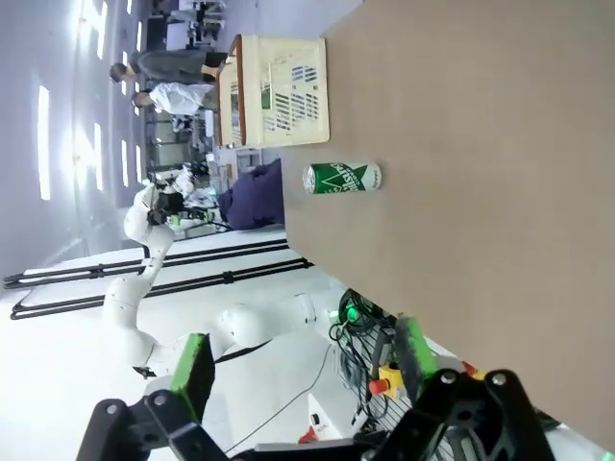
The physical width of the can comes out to 4.9 cm.
